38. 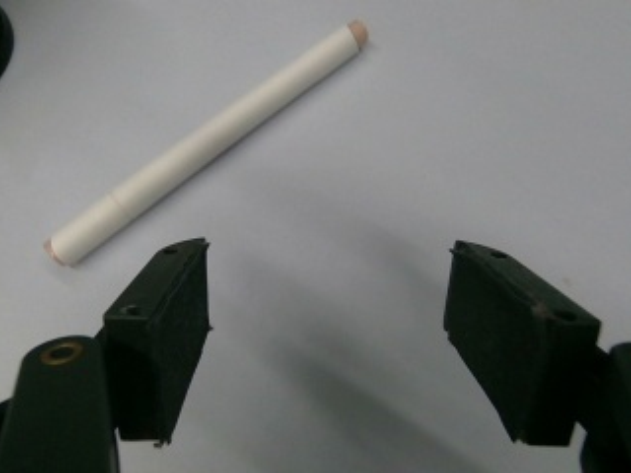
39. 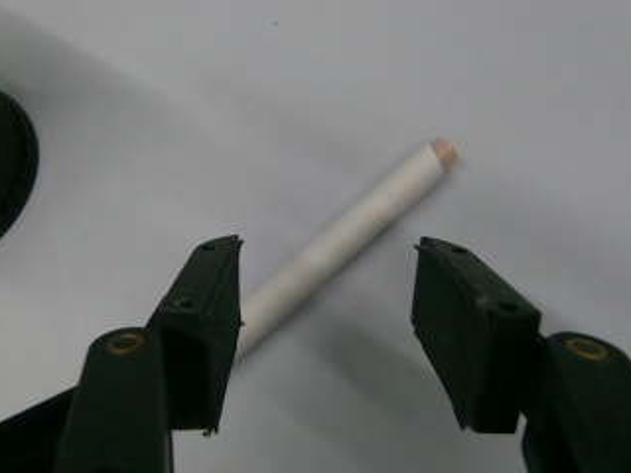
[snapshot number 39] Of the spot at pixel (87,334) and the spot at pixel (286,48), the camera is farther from the spot at pixel (286,48).
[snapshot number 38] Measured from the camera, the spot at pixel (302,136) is 7 inches away.
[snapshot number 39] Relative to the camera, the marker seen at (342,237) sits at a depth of 6 inches.
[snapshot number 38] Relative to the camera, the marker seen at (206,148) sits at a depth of 6 inches.
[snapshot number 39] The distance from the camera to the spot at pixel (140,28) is 7 inches.
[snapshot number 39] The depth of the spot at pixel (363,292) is 6 inches.
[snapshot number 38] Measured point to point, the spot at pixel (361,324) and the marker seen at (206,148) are 3 inches apart.
